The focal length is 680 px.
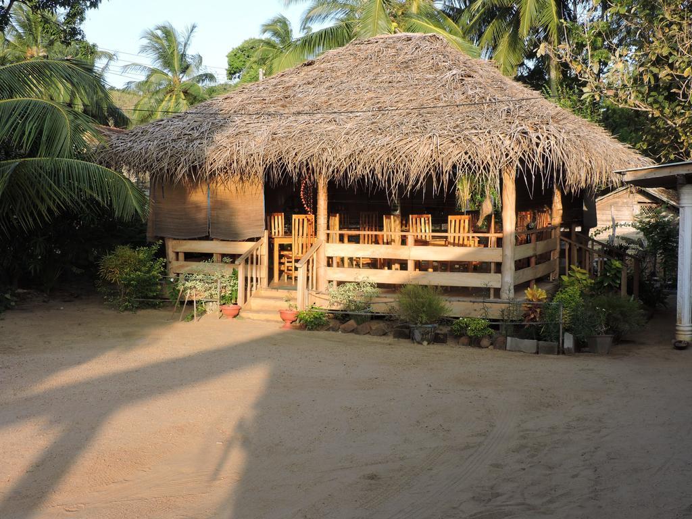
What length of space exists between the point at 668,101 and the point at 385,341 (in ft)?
31.3

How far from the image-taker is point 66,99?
2492 cm

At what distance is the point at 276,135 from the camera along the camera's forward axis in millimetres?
10578

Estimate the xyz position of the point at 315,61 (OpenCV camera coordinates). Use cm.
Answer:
(-59, -389, 1340)

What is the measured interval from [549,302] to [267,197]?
6.08 metres

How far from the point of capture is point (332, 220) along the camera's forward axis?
38.4 ft

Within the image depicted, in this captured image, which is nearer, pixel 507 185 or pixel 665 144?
pixel 507 185

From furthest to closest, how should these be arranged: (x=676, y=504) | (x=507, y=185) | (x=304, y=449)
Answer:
(x=507, y=185) > (x=304, y=449) > (x=676, y=504)

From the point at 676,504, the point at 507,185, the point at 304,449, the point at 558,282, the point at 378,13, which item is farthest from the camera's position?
the point at 378,13

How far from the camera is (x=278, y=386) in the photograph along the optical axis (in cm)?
702

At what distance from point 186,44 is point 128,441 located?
92.2 feet

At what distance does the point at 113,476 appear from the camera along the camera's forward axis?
15.5 feet

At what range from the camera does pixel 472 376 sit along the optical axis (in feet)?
24.5

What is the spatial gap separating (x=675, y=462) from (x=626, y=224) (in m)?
14.6

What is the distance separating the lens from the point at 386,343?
30.1ft

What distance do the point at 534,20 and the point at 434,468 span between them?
17441mm

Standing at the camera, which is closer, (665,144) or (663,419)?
(663,419)

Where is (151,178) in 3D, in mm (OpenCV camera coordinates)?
(-3400, -1413, 11953)

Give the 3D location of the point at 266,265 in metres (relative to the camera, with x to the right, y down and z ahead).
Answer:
(-1.33, 0.10, 11.46)

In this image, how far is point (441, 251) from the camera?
10047 millimetres

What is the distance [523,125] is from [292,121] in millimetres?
3611

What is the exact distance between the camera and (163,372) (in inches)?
299

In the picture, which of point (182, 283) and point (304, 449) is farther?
point (182, 283)
